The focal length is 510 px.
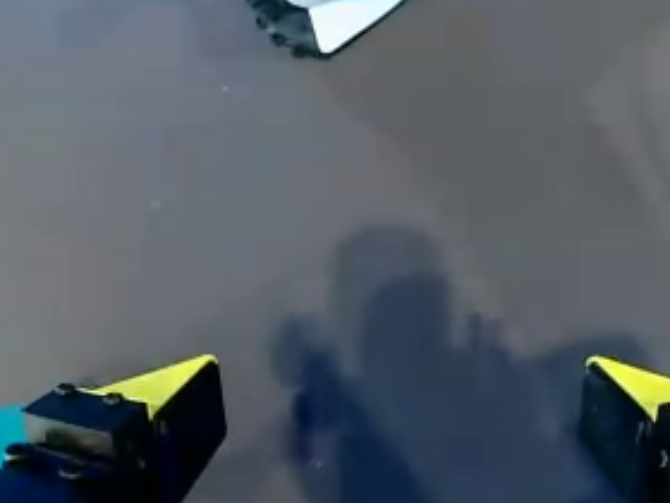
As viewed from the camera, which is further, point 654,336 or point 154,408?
point 654,336

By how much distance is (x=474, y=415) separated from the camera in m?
0.273

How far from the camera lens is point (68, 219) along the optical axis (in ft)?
1.065

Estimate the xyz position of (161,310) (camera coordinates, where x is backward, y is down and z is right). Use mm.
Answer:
(-306, 39, -110)

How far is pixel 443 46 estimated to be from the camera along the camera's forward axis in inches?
11.89

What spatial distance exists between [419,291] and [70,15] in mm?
353

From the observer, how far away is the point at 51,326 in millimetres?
317

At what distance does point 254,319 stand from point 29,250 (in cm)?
18.4

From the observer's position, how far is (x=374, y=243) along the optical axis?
0.293 meters

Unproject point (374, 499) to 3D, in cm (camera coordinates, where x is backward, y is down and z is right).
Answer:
(-27.5, 14.8, 1.9)

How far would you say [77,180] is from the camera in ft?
1.073

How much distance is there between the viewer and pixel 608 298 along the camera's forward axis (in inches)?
10.61

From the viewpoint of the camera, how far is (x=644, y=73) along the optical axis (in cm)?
28.0

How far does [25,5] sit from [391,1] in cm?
34.0

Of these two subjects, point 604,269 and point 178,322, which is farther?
point 178,322

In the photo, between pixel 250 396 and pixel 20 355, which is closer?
pixel 250 396

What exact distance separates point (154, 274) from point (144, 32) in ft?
0.587

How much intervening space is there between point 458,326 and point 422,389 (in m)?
0.041

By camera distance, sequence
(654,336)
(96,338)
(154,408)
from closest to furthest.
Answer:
(154,408) < (654,336) < (96,338)

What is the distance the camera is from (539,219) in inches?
11.05

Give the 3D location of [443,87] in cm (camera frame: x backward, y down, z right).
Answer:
(-29.9, -10.2, 6.7)

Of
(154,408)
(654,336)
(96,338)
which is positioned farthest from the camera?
(96,338)

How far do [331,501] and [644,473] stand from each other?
238 millimetres
